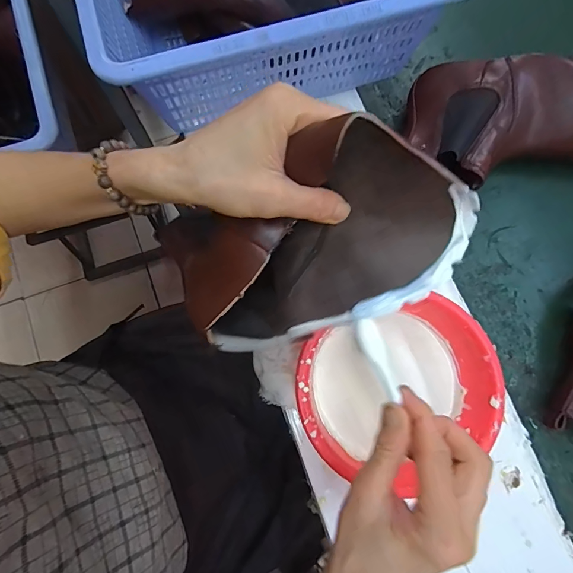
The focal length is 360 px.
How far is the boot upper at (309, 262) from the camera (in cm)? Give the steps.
Edge pixels: (200, 331), (439, 162)
Real size ≈ 21.3 cm
Apparent size = √((439 − 200)² + (331 − 162)²) = 293 px
Depth = focal length × real size ÷ apparent size = 360 × 21.3 ÷ 293 = 26.2 cm
